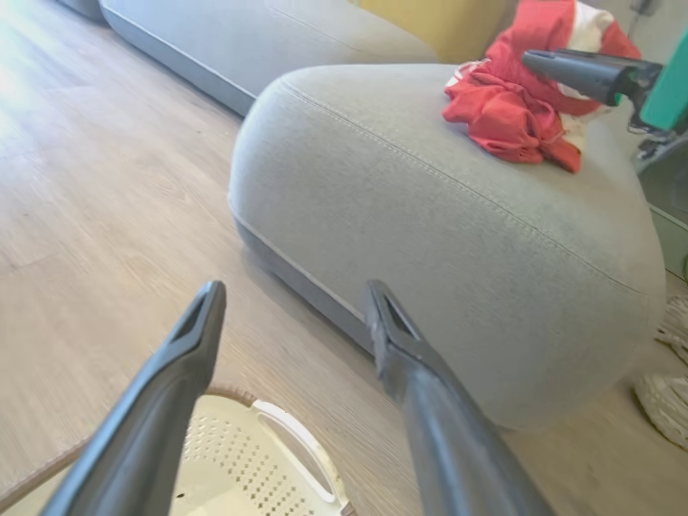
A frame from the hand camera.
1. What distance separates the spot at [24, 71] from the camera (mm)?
837 millimeters
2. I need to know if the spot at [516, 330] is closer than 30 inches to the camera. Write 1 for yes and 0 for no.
1
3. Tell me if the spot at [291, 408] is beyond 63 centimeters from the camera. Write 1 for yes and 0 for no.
0
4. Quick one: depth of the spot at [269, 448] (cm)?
33.4 centimeters
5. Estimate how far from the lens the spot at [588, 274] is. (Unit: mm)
358 millimeters
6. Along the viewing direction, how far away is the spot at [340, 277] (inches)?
19.5 inches
